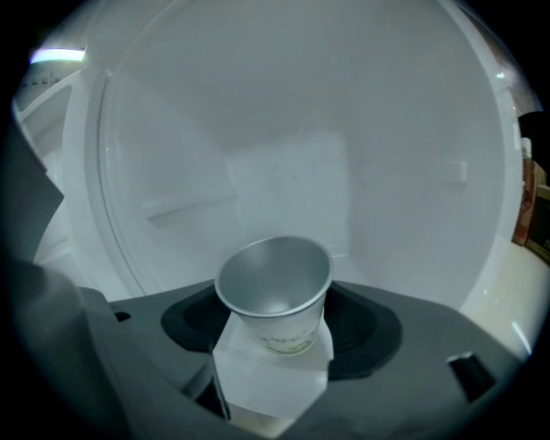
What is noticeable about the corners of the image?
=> They are dark, with a circular vignette.
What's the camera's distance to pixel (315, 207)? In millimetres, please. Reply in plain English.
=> As far as I can tell, pixel (315, 207) is 177mm from the camera.
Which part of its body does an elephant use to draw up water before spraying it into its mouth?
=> Its trunk.
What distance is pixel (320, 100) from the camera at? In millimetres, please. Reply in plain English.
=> The range from the camera to pixel (320, 100) is 131mm.
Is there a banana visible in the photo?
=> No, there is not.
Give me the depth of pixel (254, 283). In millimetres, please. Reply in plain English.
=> From where the picture was taken, pixel (254, 283) is about 96mm away.
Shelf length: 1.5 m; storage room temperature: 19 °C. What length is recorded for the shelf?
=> The recorded length of the shelf is 1.5 m.
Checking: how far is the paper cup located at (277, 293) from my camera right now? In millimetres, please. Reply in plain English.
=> The paper cup located at (277, 293) has a depth from the camera of 100mm.
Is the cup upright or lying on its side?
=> Upright.
